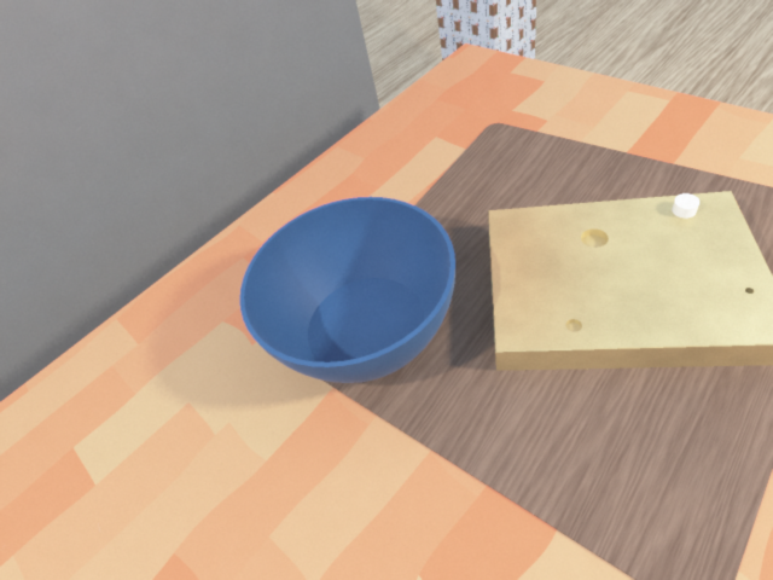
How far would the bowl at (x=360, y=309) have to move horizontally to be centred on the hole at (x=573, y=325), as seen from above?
14.0 cm
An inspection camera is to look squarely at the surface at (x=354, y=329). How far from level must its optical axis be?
90 degrees
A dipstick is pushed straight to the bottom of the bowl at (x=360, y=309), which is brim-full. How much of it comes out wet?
5.9 cm
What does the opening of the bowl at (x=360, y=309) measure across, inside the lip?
13.3 cm
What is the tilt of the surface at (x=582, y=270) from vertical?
90 degrees
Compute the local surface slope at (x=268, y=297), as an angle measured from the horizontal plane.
70 degrees
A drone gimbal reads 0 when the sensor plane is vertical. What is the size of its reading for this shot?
50 degrees
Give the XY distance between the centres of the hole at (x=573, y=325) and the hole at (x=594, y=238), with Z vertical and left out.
7.6 cm
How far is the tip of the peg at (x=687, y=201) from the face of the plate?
0.9 cm
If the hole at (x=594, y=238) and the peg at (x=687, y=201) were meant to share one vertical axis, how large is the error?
6.5 cm
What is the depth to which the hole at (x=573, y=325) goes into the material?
0.4 cm
